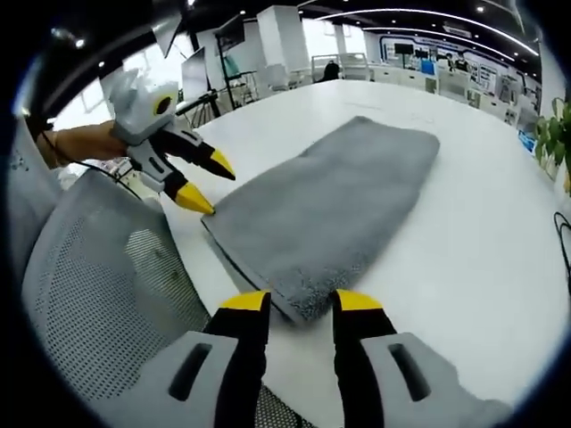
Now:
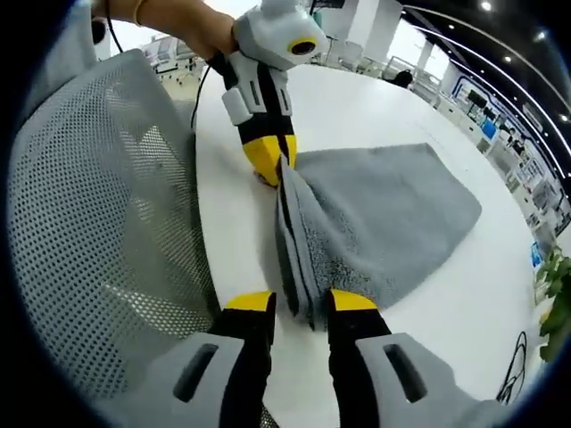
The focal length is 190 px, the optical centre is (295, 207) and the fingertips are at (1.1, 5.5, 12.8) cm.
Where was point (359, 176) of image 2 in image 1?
[293, 182]
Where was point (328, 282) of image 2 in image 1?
[289, 287]
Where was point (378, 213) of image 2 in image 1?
[321, 201]
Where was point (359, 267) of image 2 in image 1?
[310, 261]
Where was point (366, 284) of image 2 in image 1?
[329, 274]
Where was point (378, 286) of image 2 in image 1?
[343, 270]
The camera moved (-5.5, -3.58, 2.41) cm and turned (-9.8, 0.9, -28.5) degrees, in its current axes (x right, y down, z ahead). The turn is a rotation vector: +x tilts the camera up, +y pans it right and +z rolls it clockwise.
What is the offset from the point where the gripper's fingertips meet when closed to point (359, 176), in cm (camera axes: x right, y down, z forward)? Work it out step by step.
Match in image 1: (293, 182)
Lens distortion: small
Without the rotation = (293, 182) rotated by (9.8, -0.9, 28.5) degrees = (311, 151)
Disparity in x = 311 − 359 = -48 px
Pixels from centre = 311 − 295 = 16 px
Depth = (focal length × move right − pixels from centre × move ahead) ÷ disparity = (190 × (-5.5) − 16 × 2.41) ÷ (-48) = (-1045 − 38.56) ÷ (-48) = -1083.56 ÷ (-48) = 22.6 cm
Right of the camera ≈ 8.0 cm
Down from the camera ≈ -3.9 cm
Offset = (right, down, depth) − fingertips = (8.0, -3.9, 22.6) − (1.1, 5.5, 12.8) = (6.9, -9.4, 9.8) cm
Between the fingers? no
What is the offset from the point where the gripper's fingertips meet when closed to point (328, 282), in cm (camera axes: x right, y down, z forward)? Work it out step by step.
Match in image 1: (289, 287)
Lens distortion: small
Without the rotation = (289, 287) rotated by (9.8, -0.9, 28.5) degrees = (259, 240)
Disparity in x = 259 − 328 = -69 px
Pixels from centre = 259 − 295 = -36 px
Depth = (focal length × move right − pixels from centre × move ahead) ÷ disparity = (190 × (-5.5) − (-36) × 2.41) ÷ (-69) = (-1045 − (-86.76)) ÷ (-69) = -958.24 ÷ (-69) = 13.9 cm
Right of the camera ≈ 2.6 cm
Down from the camera ≈ 5.8 cm
Offset = (right, down, depth) − fingertips = (2.6, 5.8, 13.9) − (1.1, 5.5, 12.8) = (1.5, 0.3, 1.1) cm
Between the fingers? maybe
